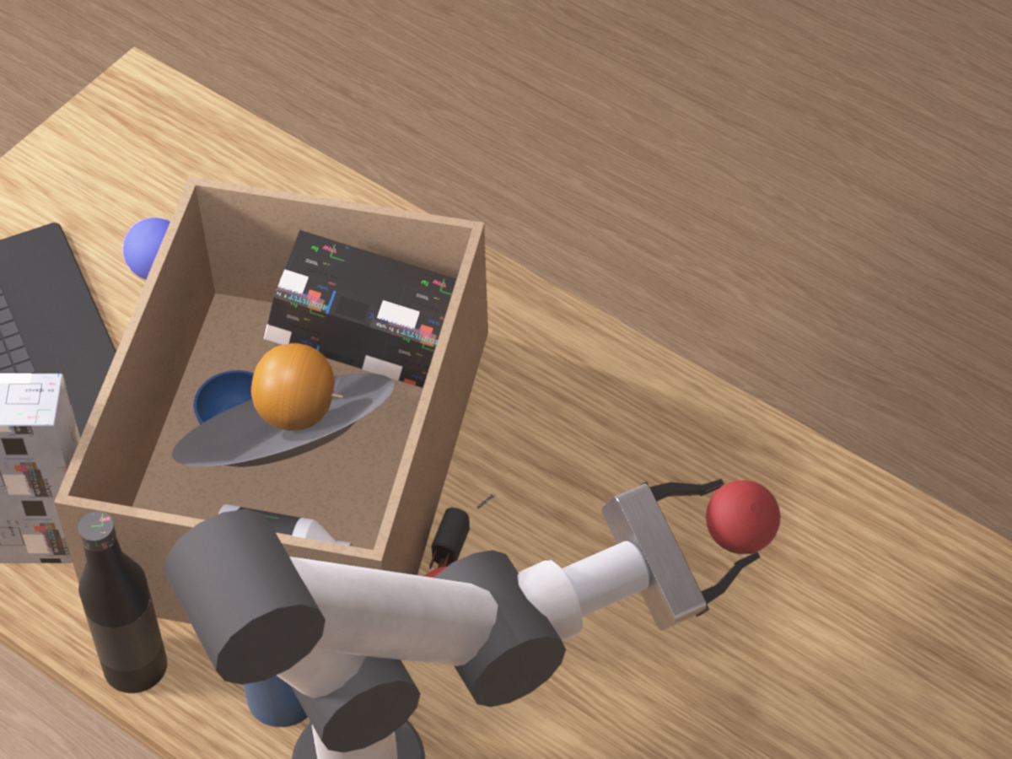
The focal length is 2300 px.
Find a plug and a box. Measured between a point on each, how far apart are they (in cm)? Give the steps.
Plug: at (449, 537), depth ≈ 217.3 cm
Box: at (360, 308), depth ≈ 220.4 cm
Difference across the image ≈ 23.4 cm
Depth difference = 220.4 − 217.3 = 3.1 cm
Distance = √(difference across the image² + depth difference²) = √(23.4² + 3.1²) = 23.6 cm
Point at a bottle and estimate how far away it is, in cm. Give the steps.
Position in the image: (119, 610)
Opposite edges: (85, 611), (149, 592)
Apparent span = √((149 − 85)² + (611 − 592)²) = 67 px
Physical span ≈ 5.8 cm
Depth = focal length × physical span ÷ apparent span = 2300 × 5.8 ÷ 67 = 199.1 cm
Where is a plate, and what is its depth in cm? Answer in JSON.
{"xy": [270, 443], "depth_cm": 217.6}
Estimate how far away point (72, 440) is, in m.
2.107
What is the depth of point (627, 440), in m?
2.285
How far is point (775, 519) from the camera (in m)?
2.038
